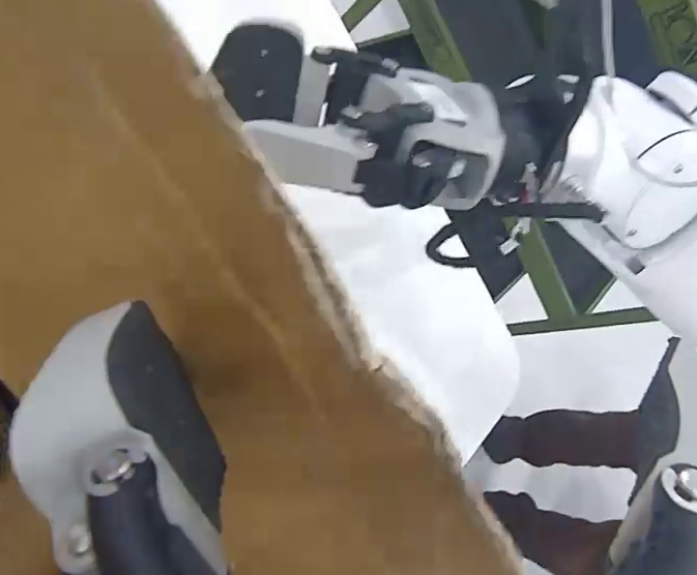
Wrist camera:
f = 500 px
(1) For this image, determine the depth of the surface at (200, 16).
Solution: about 39.1 cm
(2) At what distance from the camera does the surface at (465, 20) appear?
Solution: about 82.7 cm
(3) Nearer to camera: the surface at (463, 328), or the surface at (641, 209)?
Solution: the surface at (641, 209)
(4) Find out if the surface at (606, 395) is farther than 64 cm from the camera
Write 1 for yes and 0 for no.
Solution: 1
(5) I'd like to know which is nearer the camera: the surface at (175, 427) or the surface at (505, 198).
Solution: the surface at (175, 427)
(6) How distant is the surface at (606, 395) from the surface at (641, 209)?
Solution: about 155.4 cm
(7) Compute the norm of the vector from the surface at (200, 16) to the surface at (175, 427).
Solution: about 37.8 cm
